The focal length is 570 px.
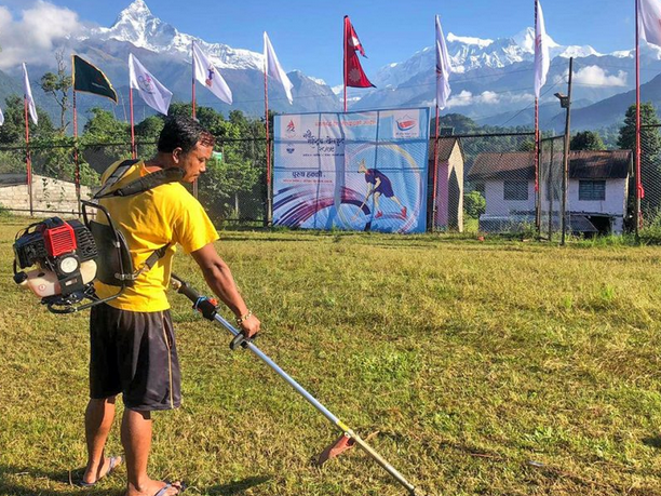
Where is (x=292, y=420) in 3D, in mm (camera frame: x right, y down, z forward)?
(-245, 1105, 3632)

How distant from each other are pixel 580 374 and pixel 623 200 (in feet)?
156

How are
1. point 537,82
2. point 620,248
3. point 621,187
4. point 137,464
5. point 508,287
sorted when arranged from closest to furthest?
point 137,464
point 508,287
point 620,248
point 537,82
point 621,187

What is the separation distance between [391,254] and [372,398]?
6577 mm

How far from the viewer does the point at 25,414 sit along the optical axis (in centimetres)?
376

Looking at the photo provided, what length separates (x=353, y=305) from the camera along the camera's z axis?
6.34 m

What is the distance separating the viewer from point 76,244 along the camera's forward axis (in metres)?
2.42

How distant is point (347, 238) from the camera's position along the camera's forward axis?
47.6ft

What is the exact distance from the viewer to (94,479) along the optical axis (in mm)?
2986

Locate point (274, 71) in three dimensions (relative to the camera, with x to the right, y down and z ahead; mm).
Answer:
(-1837, -5814, 18755)

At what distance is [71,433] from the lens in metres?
3.51

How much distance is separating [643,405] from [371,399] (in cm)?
178

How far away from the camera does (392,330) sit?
5530 millimetres

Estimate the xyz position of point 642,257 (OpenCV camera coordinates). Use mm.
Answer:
(5356, 167, 9743)

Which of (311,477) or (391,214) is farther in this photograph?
(391,214)

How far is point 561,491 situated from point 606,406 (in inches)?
43.8

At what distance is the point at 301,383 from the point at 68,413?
1.60 metres

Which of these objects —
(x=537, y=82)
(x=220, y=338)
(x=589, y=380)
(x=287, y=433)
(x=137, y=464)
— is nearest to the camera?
(x=137, y=464)

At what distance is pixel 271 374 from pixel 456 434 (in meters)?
1.61

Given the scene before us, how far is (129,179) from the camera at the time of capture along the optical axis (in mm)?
2678

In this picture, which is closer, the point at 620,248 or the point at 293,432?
the point at 293,432

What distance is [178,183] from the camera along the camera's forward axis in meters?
2.62

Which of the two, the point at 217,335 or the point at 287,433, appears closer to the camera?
the point at 287,433
